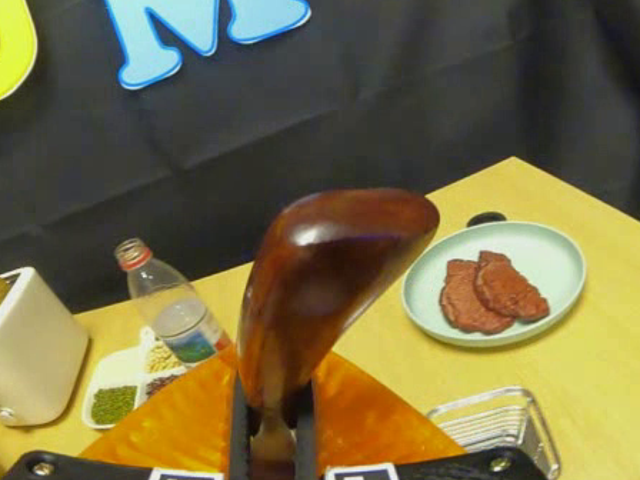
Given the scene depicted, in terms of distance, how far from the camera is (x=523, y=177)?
644mm

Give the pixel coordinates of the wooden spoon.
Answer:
[322, 287]

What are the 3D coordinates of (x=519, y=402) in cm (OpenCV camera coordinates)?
(16.9, 16.3, 34.5)

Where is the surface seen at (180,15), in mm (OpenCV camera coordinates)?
(-214, -394, 615)

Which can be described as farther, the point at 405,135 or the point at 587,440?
the point at 405,135

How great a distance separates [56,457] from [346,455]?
60 millimetres

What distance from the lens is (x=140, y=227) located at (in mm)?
758

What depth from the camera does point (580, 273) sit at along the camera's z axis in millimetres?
405

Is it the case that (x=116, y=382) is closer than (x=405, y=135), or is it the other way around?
(x=116, y=382)

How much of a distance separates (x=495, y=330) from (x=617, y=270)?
154 millimetres

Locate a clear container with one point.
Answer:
(492, 425)

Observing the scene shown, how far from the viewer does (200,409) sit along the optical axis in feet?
0.359

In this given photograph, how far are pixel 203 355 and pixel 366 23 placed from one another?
607 millimetres

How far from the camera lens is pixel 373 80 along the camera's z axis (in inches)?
28.05

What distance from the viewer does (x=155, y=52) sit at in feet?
2.082

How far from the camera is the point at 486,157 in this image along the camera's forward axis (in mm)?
806

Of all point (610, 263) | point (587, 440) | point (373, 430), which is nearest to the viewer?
point (373, 430)

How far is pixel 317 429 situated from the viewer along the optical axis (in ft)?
0.336
